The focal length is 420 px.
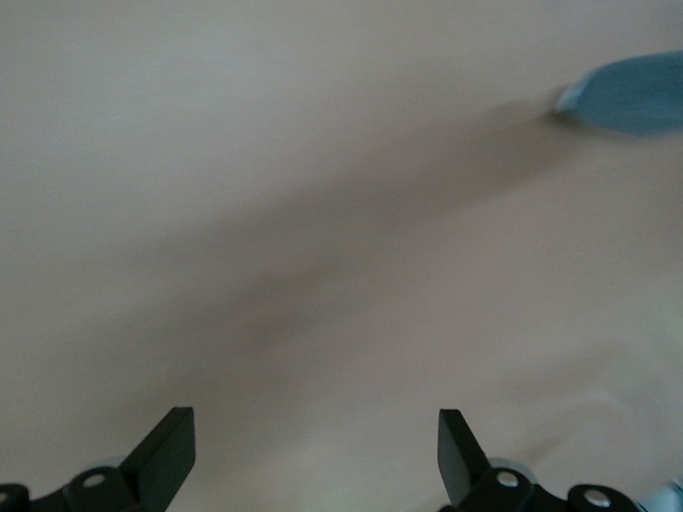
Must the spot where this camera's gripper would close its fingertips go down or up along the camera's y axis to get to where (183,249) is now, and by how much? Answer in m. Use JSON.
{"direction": "up", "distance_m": 0.075}

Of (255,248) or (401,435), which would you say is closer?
(255,248)

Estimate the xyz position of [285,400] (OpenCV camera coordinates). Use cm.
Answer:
(-7.6, 17.9, 52.8)

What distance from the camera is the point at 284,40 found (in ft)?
1.362

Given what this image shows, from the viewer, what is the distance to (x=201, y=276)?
1.497ft

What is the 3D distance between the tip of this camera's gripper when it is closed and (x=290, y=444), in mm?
429

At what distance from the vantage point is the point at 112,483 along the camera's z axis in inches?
4.02

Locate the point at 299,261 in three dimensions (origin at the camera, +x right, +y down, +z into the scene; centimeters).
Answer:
(-5.3, 0.1, 48.3)

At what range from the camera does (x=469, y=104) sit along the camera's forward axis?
0.489 m

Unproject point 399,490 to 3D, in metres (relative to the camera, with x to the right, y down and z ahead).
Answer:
(0.083, 0.350, 0.626)

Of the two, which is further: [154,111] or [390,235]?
[390,235]

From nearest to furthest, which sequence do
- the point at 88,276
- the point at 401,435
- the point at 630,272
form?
the point at 88,276, the point at 401,435, the point at 630,272

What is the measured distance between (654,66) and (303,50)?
1.464 ft

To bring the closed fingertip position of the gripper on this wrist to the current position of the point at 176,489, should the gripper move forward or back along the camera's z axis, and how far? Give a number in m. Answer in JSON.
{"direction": "back", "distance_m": 0.031}

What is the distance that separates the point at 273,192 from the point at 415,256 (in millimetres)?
194

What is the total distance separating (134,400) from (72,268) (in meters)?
0.167

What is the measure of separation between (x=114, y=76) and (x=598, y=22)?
0.555 metres

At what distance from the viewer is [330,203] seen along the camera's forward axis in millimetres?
474

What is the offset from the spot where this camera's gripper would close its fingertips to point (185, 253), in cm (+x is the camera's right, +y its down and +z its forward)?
(-16.2, -7.0, 28.0)

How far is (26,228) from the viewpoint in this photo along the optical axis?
1.301 ft

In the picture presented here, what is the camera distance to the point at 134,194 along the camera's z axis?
41.5cm

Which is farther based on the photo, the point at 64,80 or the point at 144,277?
the point at 144,277

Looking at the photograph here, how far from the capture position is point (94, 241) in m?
0.416

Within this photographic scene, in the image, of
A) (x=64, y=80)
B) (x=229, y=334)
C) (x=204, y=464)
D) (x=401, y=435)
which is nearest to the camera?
(x=64, y=80)

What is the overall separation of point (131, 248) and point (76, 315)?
93 mm

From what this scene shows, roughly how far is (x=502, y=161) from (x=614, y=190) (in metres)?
0.198

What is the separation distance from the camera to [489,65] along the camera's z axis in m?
0.483
